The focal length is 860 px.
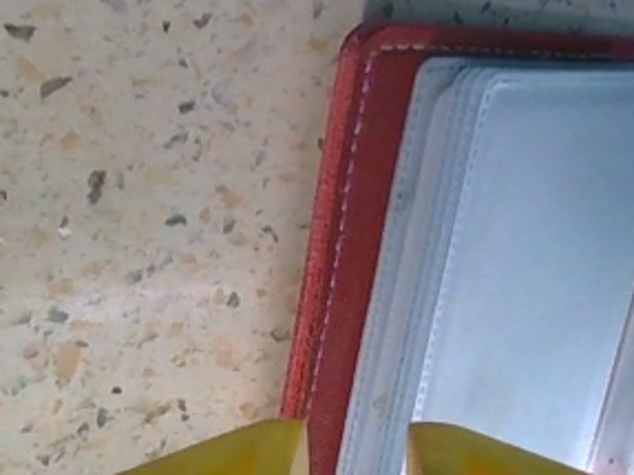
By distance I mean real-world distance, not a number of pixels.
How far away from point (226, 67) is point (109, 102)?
16 mm

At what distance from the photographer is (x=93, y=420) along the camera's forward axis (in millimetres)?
123

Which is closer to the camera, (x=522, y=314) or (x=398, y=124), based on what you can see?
(x=398, y=124)

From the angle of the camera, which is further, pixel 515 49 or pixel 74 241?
pixel 515 49

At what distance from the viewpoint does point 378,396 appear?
136 mm

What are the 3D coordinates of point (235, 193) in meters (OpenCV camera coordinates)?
(-0.011, -0.006, 0.121)

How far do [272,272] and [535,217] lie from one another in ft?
0.142

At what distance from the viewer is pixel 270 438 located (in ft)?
0.282

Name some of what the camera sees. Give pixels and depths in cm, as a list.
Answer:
- card holder (588,264): 15.3 cm

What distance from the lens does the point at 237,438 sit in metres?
0.087

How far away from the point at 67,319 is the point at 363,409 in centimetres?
4.8

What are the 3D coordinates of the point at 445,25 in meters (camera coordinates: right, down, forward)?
(0.020, -0.032, 0.129)

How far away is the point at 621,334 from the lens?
0.171m

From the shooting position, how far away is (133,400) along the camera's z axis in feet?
0.412

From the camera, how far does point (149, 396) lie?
127 mm

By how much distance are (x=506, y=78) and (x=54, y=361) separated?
73 mm

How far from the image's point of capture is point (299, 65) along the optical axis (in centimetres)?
11.8

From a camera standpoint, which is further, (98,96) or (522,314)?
(522,314)
